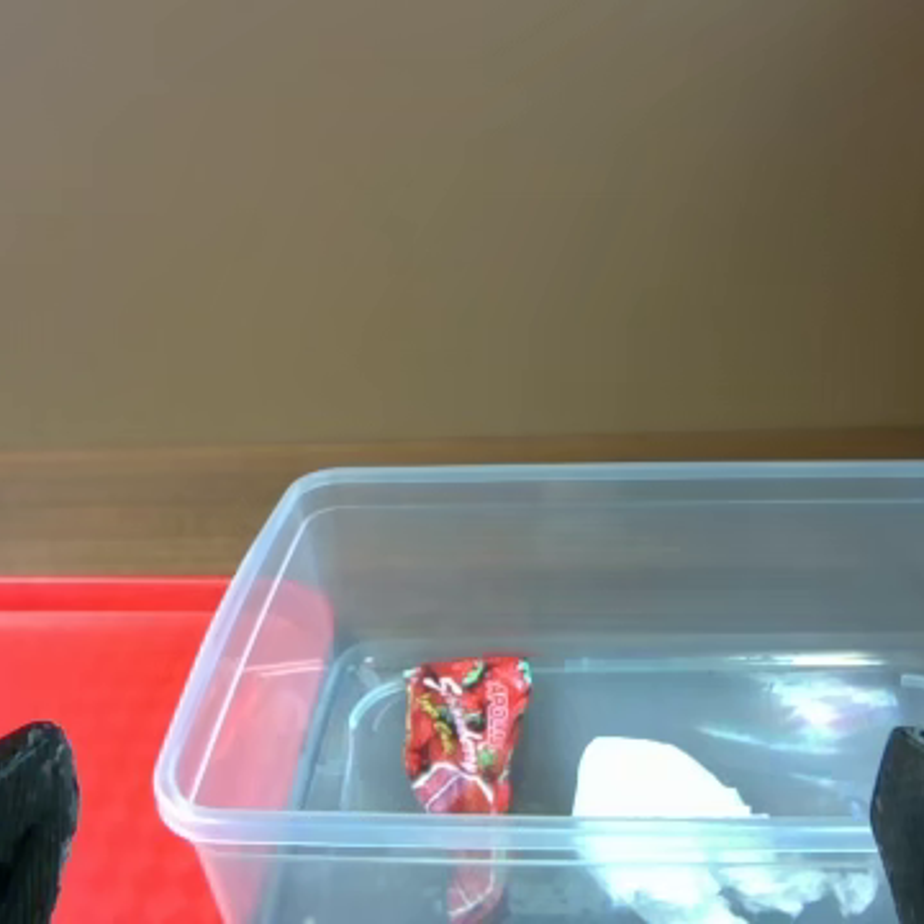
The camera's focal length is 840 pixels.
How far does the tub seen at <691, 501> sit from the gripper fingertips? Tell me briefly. Roughly 26.2 cm.
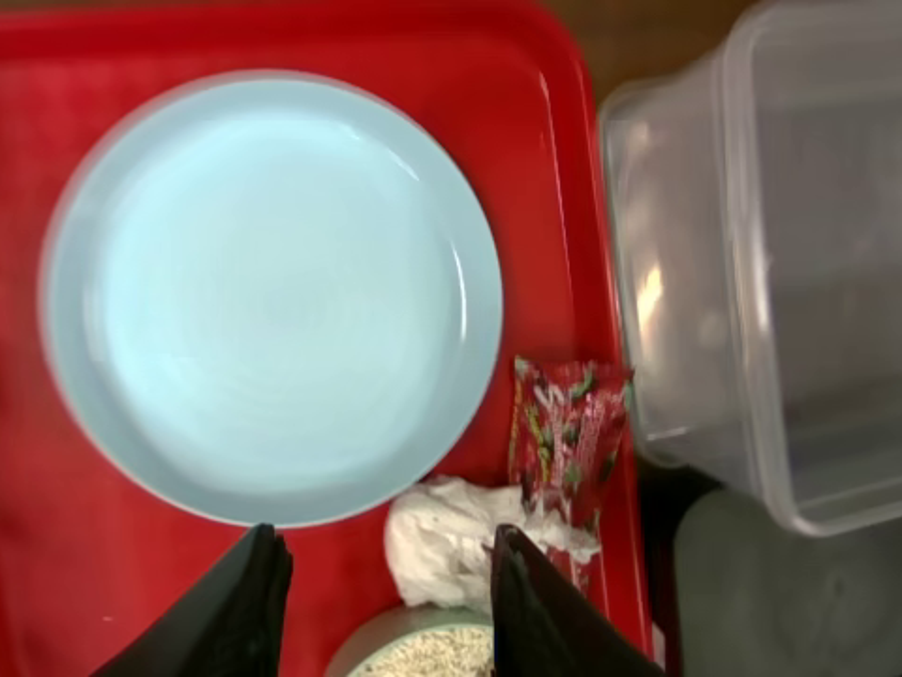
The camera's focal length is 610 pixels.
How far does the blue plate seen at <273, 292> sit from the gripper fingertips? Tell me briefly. Roughly 18.7 cm.
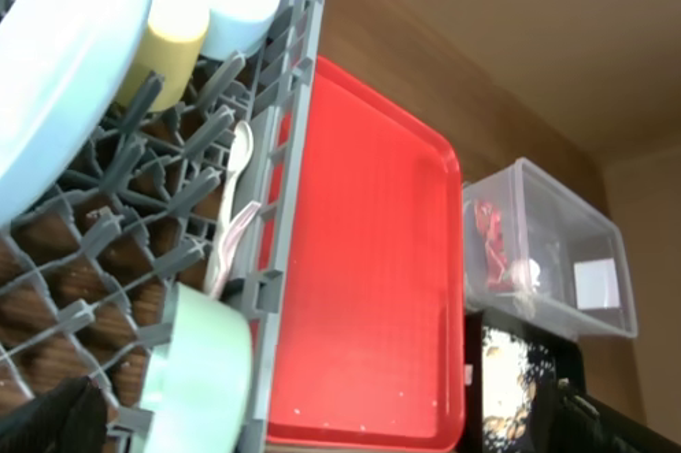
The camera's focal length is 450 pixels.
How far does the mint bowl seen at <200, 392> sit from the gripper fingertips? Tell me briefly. Roughly 15.5 cm.
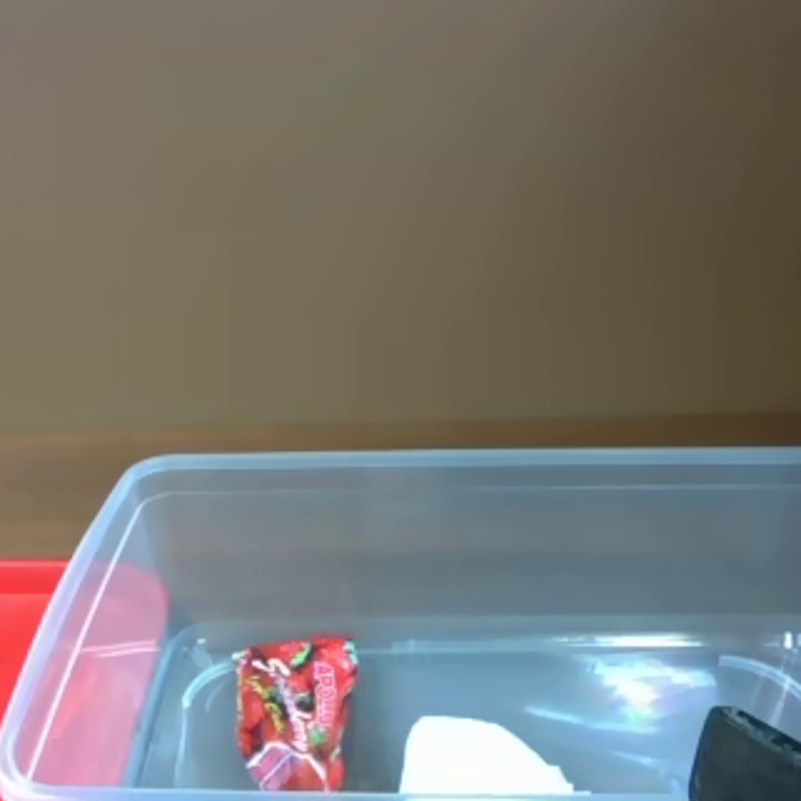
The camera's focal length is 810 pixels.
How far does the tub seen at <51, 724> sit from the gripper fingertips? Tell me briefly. Roughly 15.4 cm.
